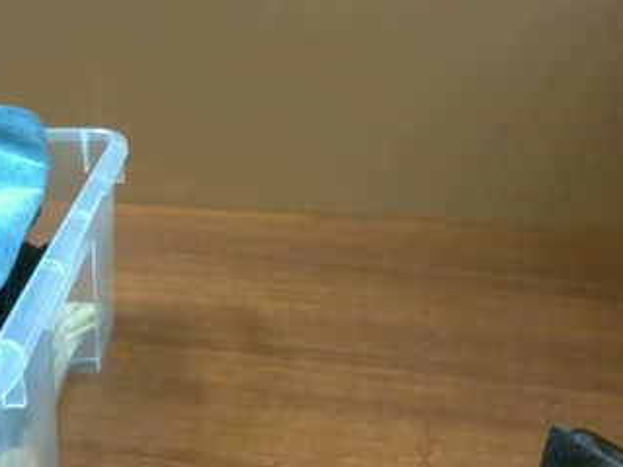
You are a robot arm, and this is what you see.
| more distant of the point at [114, 319] / the point at [551, 38] | the point at [551, 38] |
| 3D dist the point at [65, 67] to the point at [614, 116] | 50.5 centimetres |
| range to the point at [567, 38] | 56.0 centimetres |
| the point at [614, 116] camera range | 58.9 centimetres |
| the point at [65, 67] distance to camera | 57.9 centimetres |
